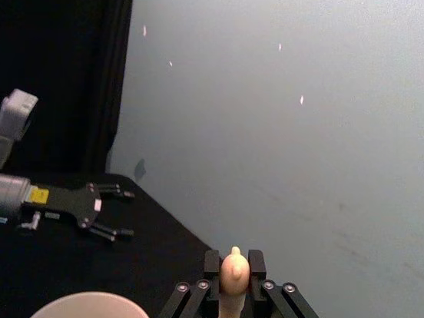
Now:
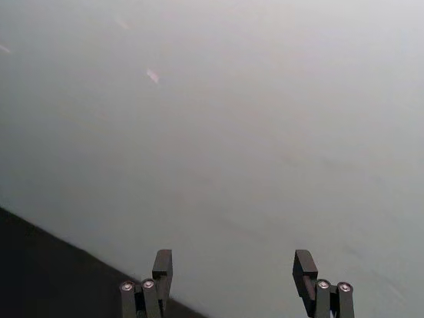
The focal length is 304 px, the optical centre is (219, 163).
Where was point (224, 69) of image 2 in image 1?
[381, 100]
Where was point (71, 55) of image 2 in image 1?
[228, 75]
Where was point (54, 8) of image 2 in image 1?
[220, 33]
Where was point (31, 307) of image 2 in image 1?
[171, 287]
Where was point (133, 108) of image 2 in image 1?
[277, 128]
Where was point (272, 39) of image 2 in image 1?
out of view
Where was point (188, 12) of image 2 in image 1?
[349, 42]
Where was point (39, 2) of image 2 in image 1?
[207, 29]
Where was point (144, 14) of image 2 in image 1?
[302, 42]
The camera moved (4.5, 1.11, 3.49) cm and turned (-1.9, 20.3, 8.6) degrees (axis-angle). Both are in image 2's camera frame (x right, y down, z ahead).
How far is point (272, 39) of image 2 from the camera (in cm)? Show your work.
In image 1: out of view, so can't triangulate
Depth ≈ 40.1 cm
